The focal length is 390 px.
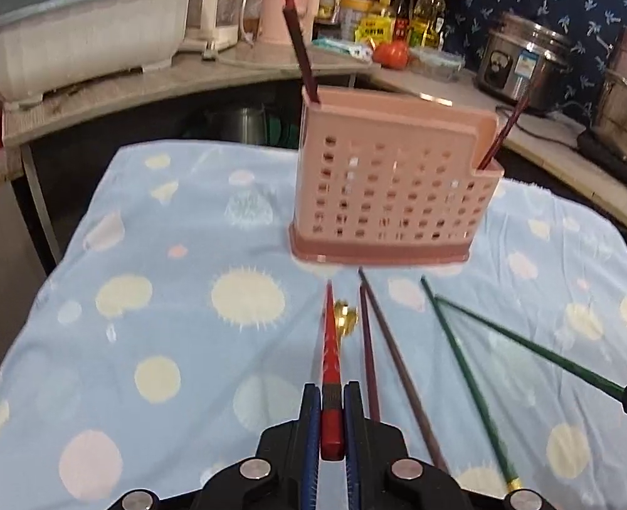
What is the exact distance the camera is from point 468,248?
38.2 centimetres

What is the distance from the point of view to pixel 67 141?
1.777 feet

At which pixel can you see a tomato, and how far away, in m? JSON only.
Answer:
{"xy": [392, 53], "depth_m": 0.926}

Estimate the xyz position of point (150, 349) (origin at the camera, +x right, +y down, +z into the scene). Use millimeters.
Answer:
(-120, 66, 259)

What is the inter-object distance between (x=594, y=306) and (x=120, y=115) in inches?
32.53

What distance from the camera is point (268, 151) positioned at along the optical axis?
0.486 meters

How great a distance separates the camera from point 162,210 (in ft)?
1.246

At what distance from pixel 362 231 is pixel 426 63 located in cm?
81.0

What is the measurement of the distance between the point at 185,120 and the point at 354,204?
2.521 feet

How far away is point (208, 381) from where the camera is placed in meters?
0.248

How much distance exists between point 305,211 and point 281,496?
27.6 cm

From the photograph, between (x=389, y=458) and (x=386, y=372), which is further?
(x=386, y=372)

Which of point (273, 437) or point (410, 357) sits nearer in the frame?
point (273, 437)

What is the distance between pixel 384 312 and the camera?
0.316 m

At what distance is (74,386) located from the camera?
0.222 m

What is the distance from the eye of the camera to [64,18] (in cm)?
43.0

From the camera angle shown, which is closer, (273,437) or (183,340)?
(273,437)

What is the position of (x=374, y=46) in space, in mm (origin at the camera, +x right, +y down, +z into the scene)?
(164, -600, 983)
